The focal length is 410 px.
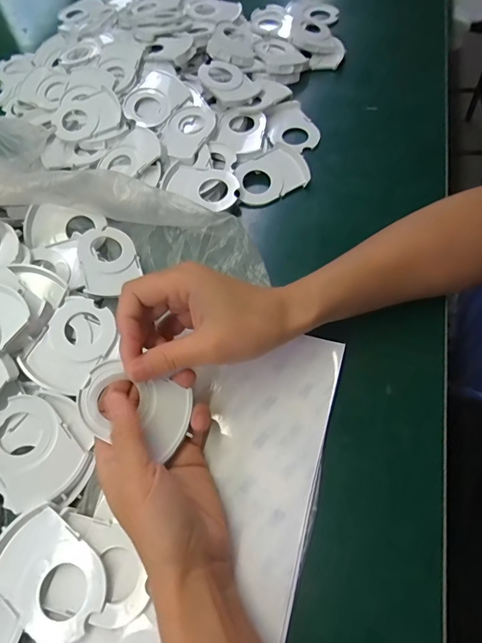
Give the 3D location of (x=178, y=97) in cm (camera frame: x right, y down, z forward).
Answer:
(-7.2, -25.6, 43.8)

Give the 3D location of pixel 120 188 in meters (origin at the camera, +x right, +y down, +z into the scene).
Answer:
(-0.114, -0.126, 0.362)

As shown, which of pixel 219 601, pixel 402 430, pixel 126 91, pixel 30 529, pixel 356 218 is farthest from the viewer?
pixel 126 91

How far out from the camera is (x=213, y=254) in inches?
14.51

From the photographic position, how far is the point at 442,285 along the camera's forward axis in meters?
0.332

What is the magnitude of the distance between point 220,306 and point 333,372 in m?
0.113

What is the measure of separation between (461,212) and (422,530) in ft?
0.732

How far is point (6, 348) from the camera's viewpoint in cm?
31.3

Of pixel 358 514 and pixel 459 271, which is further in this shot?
pixel 459 271

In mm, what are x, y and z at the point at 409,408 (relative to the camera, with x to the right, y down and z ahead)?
(123, 62, 321)

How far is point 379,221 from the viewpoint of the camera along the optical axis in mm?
404

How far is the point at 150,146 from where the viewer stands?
0.410 m

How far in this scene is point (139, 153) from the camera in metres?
0.414

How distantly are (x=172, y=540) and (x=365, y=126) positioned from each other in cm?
44.1

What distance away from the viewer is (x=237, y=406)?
32.1cm

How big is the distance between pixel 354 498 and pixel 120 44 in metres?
0.547

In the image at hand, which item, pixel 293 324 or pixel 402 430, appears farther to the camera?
pixel 402 430

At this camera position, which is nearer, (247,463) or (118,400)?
(118,400)

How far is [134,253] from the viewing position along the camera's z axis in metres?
0.383

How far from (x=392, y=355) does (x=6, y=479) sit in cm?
30.1

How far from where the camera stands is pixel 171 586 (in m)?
0.229

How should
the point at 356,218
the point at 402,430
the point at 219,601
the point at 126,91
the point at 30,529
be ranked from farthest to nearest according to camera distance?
the point at 126,91
the point at 356,218
the point at 402,430
the point at 30,529
the point at 219,601

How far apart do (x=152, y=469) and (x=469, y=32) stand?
1.366m
